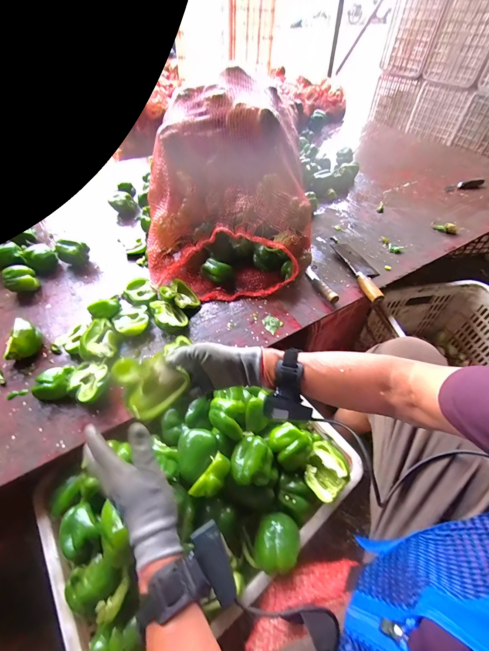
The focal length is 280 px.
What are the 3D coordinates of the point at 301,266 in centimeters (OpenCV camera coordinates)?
(14.4, -14.9, 69.4)

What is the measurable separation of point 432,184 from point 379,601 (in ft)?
4.27

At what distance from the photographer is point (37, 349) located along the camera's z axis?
0.60 meters

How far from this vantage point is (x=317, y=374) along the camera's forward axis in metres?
0.38

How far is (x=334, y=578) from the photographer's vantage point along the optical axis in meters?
0.41

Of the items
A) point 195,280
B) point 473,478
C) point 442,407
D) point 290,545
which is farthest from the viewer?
point 195,280

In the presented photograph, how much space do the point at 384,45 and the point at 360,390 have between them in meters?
2.63

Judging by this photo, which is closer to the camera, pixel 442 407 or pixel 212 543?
pixel 442 407

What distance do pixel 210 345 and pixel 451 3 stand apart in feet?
7.74

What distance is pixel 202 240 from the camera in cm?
72.4

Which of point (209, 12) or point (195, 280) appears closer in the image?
point (195, 280)

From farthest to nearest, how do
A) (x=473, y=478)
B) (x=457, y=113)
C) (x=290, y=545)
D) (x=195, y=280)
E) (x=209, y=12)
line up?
(x=457, y=113) → (x=209, y=12) → (x=195, y=280) → (x=290, y=545) → (x=473, y=478)

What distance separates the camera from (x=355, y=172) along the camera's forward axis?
3.538ft

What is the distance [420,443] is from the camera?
1.335 feet

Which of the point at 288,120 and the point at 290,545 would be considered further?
the point at 288,120

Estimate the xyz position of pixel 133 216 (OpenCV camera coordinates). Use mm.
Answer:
(-385, -379, 961)

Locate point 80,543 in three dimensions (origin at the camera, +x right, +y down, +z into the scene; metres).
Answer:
(-0.245, 0.326, 0.414)

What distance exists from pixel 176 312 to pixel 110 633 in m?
0.54

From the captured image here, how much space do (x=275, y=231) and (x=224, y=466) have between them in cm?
52.2

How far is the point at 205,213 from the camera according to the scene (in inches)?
28.36

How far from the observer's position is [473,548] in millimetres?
238

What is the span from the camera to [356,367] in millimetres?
356

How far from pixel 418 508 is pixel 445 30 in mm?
2360
